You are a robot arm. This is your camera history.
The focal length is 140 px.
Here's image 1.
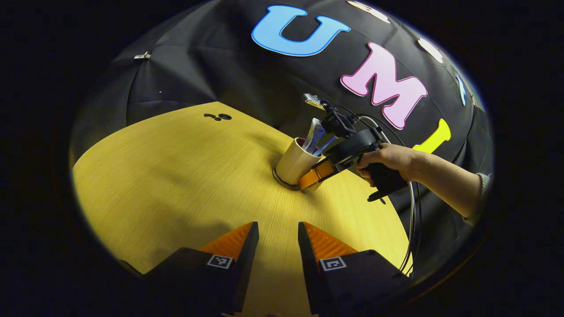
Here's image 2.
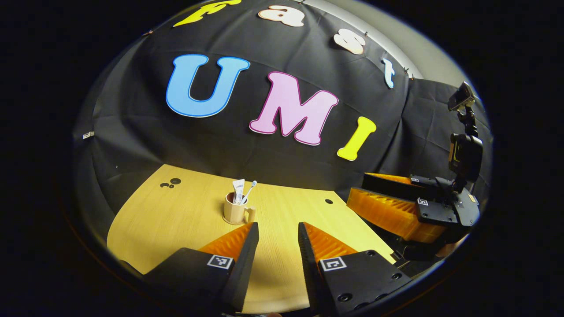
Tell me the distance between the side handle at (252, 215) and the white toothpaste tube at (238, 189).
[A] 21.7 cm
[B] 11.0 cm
[B]

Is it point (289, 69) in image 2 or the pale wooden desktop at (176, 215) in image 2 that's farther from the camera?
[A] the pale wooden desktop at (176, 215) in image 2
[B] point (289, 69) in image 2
[B]

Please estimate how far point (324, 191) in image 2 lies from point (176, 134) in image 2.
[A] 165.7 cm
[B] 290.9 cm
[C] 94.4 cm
[C]

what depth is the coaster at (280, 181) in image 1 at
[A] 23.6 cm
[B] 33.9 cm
[B]

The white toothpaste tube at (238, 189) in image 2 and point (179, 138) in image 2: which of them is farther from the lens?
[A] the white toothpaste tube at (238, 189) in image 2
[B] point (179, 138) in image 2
[B]

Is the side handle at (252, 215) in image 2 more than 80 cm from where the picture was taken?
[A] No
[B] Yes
[A]

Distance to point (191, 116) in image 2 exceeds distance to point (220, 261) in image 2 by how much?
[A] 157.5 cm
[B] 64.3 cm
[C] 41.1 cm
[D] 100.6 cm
[C]

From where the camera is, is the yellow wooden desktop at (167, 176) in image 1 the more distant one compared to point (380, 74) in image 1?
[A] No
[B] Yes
[A]

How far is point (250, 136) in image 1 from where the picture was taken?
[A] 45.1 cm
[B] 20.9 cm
[A]

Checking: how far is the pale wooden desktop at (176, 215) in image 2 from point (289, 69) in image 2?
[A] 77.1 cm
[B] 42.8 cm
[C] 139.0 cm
[A]

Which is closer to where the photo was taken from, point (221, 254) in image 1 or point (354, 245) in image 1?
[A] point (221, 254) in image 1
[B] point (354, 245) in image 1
[A]

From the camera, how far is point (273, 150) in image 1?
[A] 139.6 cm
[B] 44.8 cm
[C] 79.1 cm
[B]

